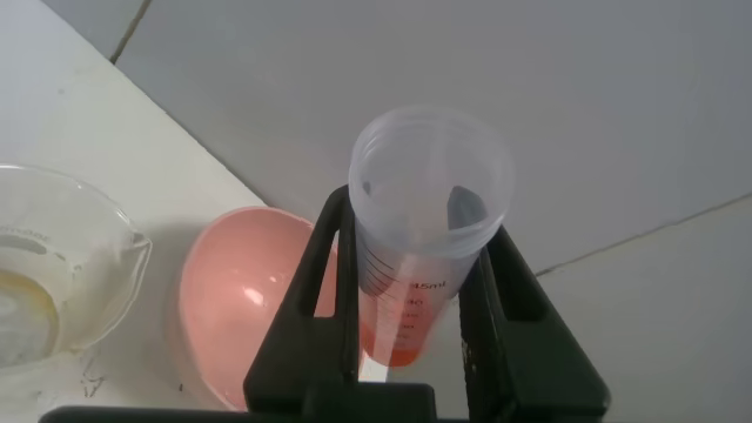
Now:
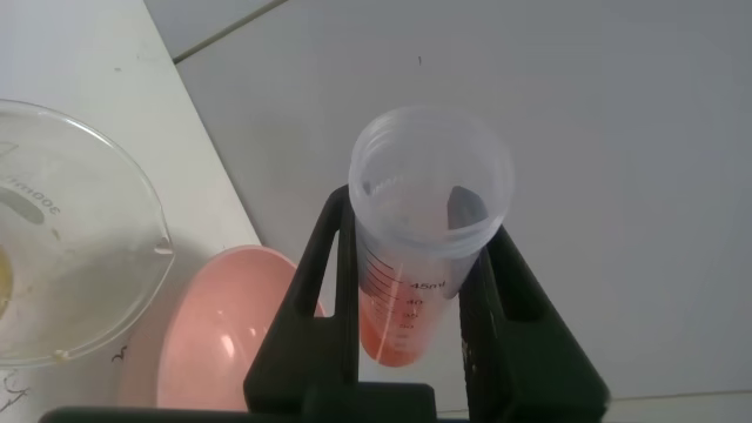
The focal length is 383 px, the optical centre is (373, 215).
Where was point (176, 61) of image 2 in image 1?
[114, 60]
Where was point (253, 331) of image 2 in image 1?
[273, 280]
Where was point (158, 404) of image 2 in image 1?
[190, 361]
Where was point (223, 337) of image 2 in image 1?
[246, 291]
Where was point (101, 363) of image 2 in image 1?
[153, 341]
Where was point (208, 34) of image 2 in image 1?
[128, 23]
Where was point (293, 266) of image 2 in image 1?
[283, 216]
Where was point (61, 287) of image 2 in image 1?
[87, 295]
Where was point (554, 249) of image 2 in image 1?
[526, 122]
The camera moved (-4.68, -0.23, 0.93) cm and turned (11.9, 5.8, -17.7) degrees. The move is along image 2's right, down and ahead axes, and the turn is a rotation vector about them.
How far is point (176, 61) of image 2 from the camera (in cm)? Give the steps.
In image 1: (114, 60)
Lens distortion: small
With the camera's turn undone = (114, 60) rotated by (-11.9, -5.8, 17.7) degrees = (127, 64)
Disparity in x = 127 - 176 = -49 px
Pixels from centre = 127 - 373 = -246 px
Depth = (focal length * move right - pixels from centre * move ahead) / disparity = (383 * (-4.68) - (-246) * 0.93) / (-49) = (-1792.44 - (-228.78)) / (-49) = -1563.66 / (-49) = 31.9 cm
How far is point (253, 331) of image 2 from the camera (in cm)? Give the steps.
In image 1: (273, 280)
Lens distortion: small
With the camera's turn undone = (273, 280) rotated by (-11.9, -5.8, 17.7) degrees = (195, 325)
Disparity in x = 195 - 253 = -58 px
Pixels from centre = 195 - 373 = -178 px
Depth = (focal length * move right - pixels from centre * move ahead) / disparity = (383 * (-4.68) - (-178) * 0.93) / (-58) = (-1792.44 - (-165.54)) / (-58) = -1626.9 / (-58) = 28.1 cm
